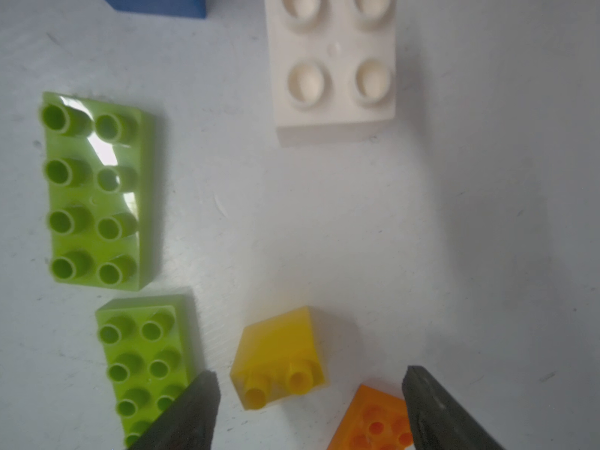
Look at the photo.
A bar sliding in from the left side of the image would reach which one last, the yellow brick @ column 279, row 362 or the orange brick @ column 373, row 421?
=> The orange brick
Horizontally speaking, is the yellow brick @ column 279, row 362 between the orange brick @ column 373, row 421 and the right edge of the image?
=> No
